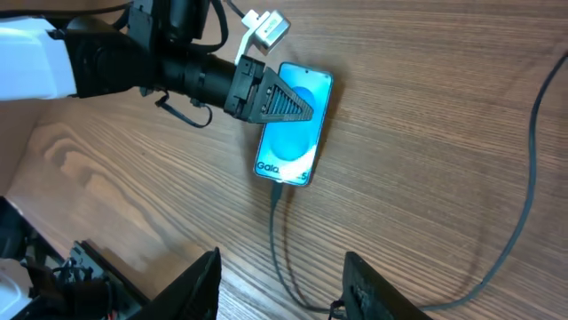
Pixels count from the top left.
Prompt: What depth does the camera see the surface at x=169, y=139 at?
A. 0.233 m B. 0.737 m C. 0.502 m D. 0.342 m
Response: C

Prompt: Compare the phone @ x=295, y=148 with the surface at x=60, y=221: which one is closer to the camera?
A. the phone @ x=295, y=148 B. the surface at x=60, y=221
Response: A

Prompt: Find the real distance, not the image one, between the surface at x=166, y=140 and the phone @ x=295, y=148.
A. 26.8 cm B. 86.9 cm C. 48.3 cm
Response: A

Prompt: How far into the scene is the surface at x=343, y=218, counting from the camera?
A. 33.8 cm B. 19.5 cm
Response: A

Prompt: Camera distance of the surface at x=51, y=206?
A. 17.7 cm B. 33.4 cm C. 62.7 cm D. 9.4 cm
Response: C

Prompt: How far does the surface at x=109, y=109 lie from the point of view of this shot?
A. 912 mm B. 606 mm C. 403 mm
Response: B

